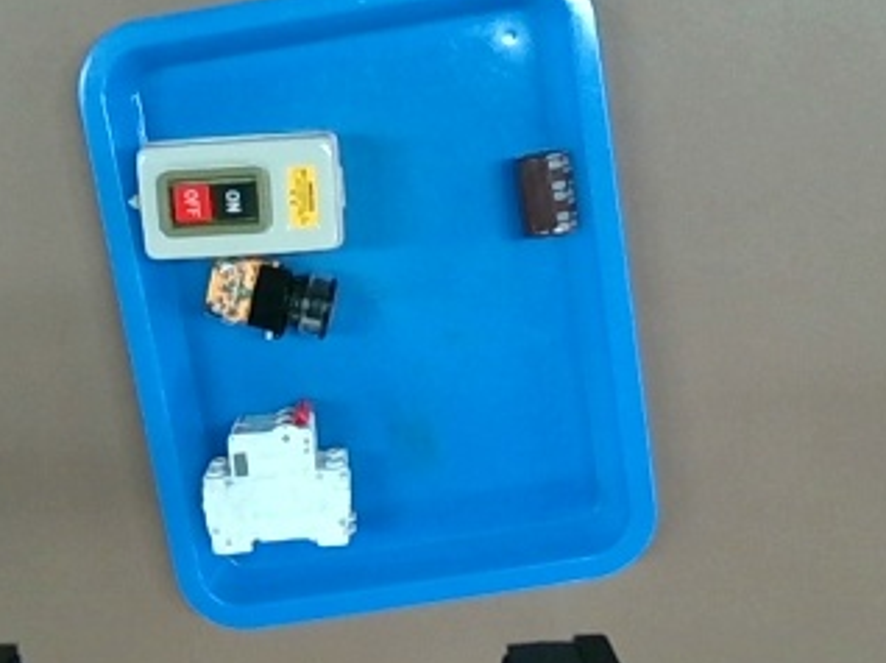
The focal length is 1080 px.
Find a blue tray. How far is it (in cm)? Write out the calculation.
Position in the image: (475, 369)
Endpoints: (127, 337), (625, 254)
Span in pixels = sqrt((625 - 127)**2 + (337 - 254)**2) = 505 px
True span ~ 26.2 cm
Depth = focal length * true span / span in pixels = 1080 * 26.2 / 505 = 56.0 cm
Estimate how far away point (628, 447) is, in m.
0.576
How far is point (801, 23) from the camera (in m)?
0.562
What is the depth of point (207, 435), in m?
0.604
